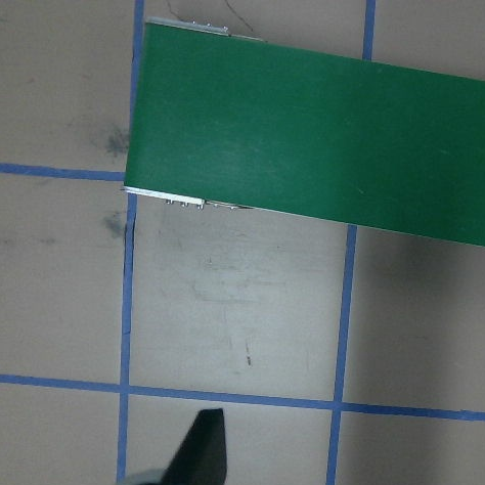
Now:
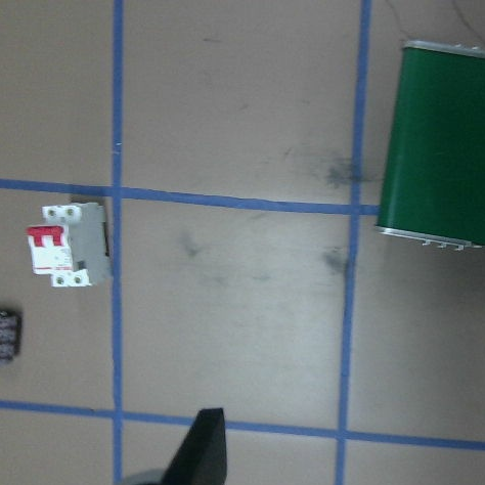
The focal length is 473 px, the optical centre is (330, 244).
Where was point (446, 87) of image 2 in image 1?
[179, 59]
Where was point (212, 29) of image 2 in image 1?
out of view
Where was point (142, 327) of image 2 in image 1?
out of view
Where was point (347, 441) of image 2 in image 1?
[129, 395]
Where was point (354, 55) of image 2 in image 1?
[130, 36]
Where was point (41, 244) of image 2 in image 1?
out of view
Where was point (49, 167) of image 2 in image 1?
out of view
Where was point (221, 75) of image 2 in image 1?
[9, 51]
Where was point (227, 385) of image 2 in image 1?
[16, 342]
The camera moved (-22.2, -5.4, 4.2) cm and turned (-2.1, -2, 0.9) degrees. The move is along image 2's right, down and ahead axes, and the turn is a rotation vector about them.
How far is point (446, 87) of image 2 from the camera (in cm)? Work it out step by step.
Match in image 1: (179, 59)
Lens distortion: small
With the camera's turn undone = (179, 59) rotated by (2.1, 2, -0.9) degrees = (192, 43)
Shift in x = 192 − 446 = -254 px
Pixels from centre = 192 − 330 = -138 px
Depth = (focal length × move right − pixels from centre × move ahead) ÷ shift = (473 × (-22.2) − (-138) × 4.2) ÷ (-254) = (-10500.6 − (-579.6)) ÷ (-254) = -9921 ÷ (-254) = 39.1 cm
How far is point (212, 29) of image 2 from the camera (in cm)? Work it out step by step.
Match in image 1: out of view, so can't triangulate
Depth ≈ 46.1 cm
